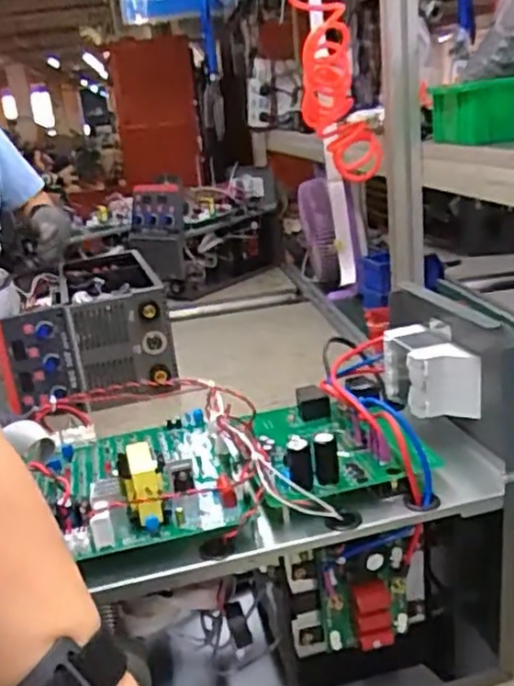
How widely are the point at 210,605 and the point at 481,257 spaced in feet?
5.757

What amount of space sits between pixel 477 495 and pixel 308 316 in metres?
1.145

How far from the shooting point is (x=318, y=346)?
142.6 centimetres

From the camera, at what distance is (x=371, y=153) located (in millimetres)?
1168

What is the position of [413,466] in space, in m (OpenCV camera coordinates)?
(0.119, 0.094, 0.525)

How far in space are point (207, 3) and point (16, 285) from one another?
3.545 feet

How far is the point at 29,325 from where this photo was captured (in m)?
1.140

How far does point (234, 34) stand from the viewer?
1.983m

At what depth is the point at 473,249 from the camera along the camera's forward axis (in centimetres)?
215.9

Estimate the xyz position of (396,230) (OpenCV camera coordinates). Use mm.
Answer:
(262, -209, 1302)

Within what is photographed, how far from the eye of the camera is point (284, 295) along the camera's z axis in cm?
187.8

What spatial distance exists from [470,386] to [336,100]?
0.666 metres

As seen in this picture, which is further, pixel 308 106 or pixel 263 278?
pixel 263 278

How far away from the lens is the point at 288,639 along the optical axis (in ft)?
1.859

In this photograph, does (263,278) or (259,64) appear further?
(259,64)

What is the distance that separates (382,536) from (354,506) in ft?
0.096

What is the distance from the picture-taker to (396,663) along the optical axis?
595 millimetres

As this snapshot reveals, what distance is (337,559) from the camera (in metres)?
0.505

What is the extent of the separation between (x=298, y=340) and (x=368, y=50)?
4.075 ft

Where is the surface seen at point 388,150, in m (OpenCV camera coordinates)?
(0.217, -0.318, 1.149)

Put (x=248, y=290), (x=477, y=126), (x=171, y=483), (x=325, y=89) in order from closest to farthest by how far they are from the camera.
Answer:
(x=171, y=483) → (x=477, y=126) → (x=325, y=89) → (x=248, y=290)

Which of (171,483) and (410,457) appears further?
(410,457)

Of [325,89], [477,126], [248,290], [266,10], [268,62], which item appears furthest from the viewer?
[268,62]
